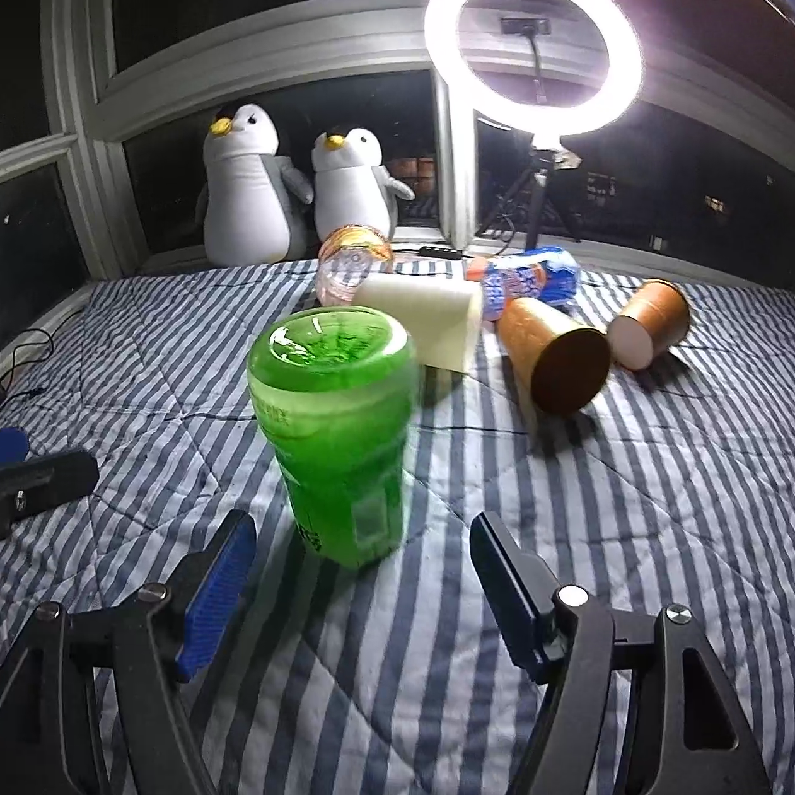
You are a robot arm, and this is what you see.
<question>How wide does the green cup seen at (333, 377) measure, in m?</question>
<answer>0.054 meters</answer>
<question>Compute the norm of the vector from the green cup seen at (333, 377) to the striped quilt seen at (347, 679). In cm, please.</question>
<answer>13.6 centimeters</answer>
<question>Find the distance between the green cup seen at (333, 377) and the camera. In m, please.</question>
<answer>0.128 meters</answer>
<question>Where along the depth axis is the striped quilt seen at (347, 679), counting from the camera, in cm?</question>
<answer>14.9 centimeters</answer>
